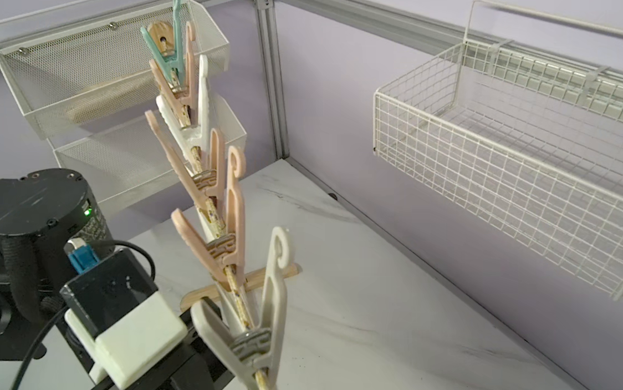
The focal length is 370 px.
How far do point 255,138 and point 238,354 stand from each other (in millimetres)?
850

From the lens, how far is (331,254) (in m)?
0.752

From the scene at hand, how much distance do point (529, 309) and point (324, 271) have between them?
0.343 meters

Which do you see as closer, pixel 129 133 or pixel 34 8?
pixel 34 8

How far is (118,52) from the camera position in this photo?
660mm

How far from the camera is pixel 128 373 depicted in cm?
15.0

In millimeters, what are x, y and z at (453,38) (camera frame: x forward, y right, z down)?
(486, 178, -183)

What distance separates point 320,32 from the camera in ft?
2.348

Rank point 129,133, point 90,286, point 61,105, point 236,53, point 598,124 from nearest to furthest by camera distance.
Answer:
point 90,286, point 598,124, point 61,105, point 129,133, point 236,53

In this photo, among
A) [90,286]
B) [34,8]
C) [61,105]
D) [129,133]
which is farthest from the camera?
[129,133]

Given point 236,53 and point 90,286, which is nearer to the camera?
point 90,286

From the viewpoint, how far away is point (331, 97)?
0.772m

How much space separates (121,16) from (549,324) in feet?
2.744

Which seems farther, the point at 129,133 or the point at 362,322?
the point at 129,133

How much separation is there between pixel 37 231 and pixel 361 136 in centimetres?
59.4

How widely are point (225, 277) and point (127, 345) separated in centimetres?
5.2

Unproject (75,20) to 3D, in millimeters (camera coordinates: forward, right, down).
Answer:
(619, -395, -270)

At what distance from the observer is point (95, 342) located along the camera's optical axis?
154 mm

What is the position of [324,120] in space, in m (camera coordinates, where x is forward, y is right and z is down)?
(0.828, 0.026, -0.152)

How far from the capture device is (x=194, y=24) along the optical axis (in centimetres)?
70.8

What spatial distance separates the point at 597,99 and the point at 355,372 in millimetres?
451

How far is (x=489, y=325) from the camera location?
0.622 metres

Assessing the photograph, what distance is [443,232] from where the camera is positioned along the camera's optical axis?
668 millimetres
